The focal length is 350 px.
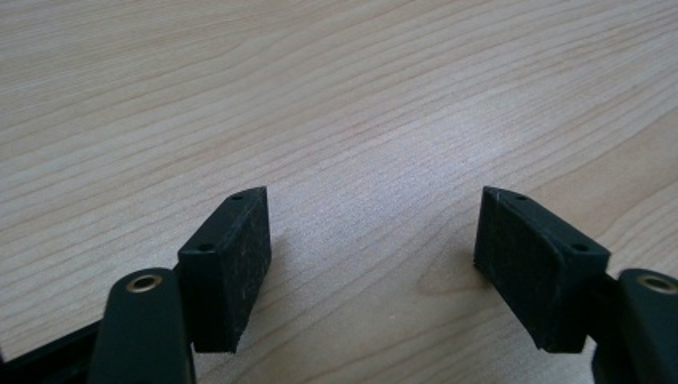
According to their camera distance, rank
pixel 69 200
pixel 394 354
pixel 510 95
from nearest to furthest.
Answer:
pixel 394 354
pixel 69 200
pixel 510 95

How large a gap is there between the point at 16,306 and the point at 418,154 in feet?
0.439

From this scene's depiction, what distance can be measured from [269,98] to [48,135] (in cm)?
8.5

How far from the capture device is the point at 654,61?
0.492ft

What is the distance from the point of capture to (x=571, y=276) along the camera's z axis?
0.203 feet

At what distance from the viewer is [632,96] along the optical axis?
0.140 meters

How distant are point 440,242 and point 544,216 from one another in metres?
0.039

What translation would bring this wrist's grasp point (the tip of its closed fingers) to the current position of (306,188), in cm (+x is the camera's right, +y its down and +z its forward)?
(-2.1, -0.9, 0.6)

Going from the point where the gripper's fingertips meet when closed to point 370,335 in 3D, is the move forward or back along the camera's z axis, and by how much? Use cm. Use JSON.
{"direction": "back", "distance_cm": 1.7}

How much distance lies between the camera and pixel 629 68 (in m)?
0.148

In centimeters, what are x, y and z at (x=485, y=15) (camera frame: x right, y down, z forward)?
(7.1, -8.6, 16.7)

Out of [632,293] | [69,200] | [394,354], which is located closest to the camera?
[632,293]

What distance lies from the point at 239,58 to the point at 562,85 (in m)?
0.138

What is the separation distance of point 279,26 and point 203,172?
0.084 m

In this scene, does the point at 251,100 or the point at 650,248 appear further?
the point at 251,100

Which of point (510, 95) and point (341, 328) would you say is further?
point (510, 95)

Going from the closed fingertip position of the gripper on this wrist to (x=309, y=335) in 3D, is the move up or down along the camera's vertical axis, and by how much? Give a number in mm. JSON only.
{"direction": "down", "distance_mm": 32}

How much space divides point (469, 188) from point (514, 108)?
0.044m

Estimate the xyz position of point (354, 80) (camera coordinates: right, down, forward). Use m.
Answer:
(0.006, -0.047, 0.146)

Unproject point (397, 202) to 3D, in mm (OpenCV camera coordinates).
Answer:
(19, 3, 117)

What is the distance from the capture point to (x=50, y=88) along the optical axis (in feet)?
0.474

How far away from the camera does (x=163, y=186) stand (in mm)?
121

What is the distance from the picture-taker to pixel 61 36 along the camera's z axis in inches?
6.36

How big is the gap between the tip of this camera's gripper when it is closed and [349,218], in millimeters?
6

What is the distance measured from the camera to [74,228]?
113 mm

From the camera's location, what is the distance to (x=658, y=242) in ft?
0.356

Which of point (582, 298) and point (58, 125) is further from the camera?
point (58, 125)
